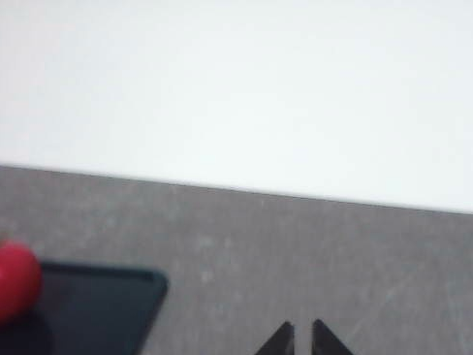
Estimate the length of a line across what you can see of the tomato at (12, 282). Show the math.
True span ≈ 6.1 cm
Edge pixels: (12, 242), (12, 316)
Apparent span = 316 - 242 = 74 px
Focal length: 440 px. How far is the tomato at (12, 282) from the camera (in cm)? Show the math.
Depth = focal length × true span / apparent span = 440 × 6.1 / 74 = 36.3 cm
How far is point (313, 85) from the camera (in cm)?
67.7
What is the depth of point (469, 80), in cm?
68.0
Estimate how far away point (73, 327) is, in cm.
38.3
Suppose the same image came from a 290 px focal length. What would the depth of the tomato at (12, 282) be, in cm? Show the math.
Depth = focal length × true span / apparent span = 290 × 6.1 / 74 = 23.9 cm
